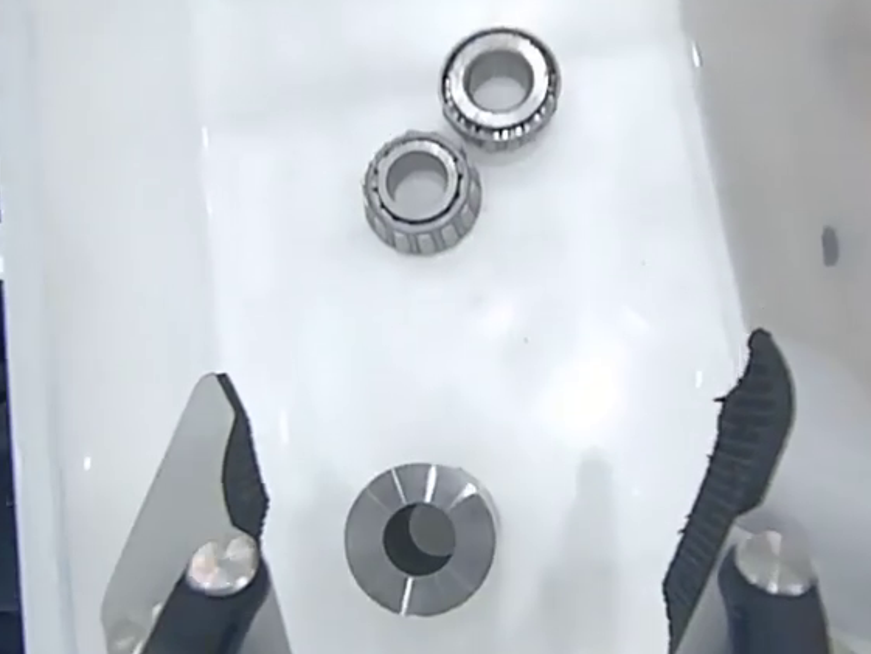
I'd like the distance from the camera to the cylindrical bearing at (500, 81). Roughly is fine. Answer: It's about 10in away.
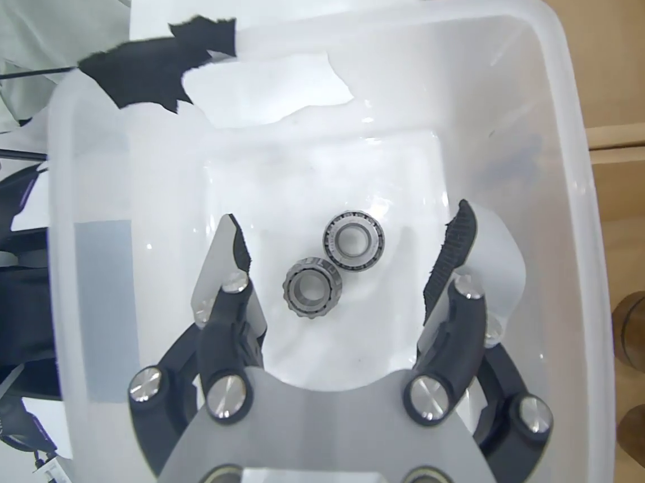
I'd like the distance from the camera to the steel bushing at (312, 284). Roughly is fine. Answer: It's about 7in away.
